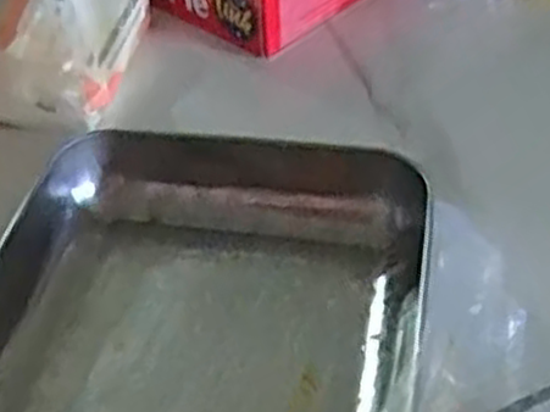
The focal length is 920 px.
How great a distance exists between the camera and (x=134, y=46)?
2.043ft

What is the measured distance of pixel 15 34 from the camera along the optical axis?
0.553m

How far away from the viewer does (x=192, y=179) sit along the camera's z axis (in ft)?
1.613

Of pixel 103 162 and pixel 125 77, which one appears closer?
pixel 103 162

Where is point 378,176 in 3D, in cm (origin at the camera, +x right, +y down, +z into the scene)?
(5.1, -1.5, 46.7)

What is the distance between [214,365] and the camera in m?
0.439

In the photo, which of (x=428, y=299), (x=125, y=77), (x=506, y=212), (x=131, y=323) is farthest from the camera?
(x=125, y=77)

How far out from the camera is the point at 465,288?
0.404 m

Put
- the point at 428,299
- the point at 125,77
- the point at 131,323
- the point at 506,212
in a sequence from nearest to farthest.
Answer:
the point at 428,299 < the point at 131,323 < the point at 506,212 < the point at 125,77

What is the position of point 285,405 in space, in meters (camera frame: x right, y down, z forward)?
(0.004, 0.087, 0.421)

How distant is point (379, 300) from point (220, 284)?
0.264ft

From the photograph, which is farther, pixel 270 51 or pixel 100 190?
pixel 270 51

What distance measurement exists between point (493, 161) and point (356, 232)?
0.119 meters

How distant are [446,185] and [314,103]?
0.145 metres

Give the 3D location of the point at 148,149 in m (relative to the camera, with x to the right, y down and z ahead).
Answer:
(-0.068, -0.030, 0.490)

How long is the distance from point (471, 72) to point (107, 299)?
267 mm

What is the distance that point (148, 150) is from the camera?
1.607 feet

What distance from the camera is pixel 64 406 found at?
41.7 cm

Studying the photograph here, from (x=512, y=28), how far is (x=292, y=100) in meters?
0.151

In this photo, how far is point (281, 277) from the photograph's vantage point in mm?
468

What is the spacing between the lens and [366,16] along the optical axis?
0.637 meters

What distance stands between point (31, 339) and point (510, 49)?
1.149 ft
